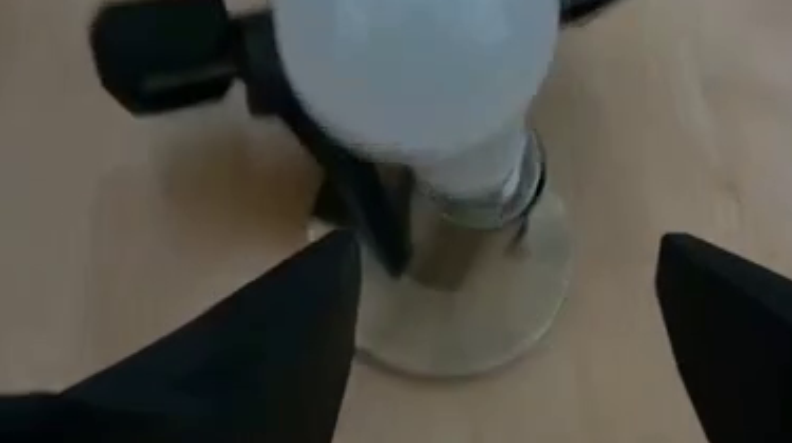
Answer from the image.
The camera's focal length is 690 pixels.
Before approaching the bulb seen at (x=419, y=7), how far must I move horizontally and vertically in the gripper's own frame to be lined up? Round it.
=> 1 cm left, then 3 cm up
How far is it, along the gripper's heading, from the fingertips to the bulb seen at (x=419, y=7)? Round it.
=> roughly 3 cm
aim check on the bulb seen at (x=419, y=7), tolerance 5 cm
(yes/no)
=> yes
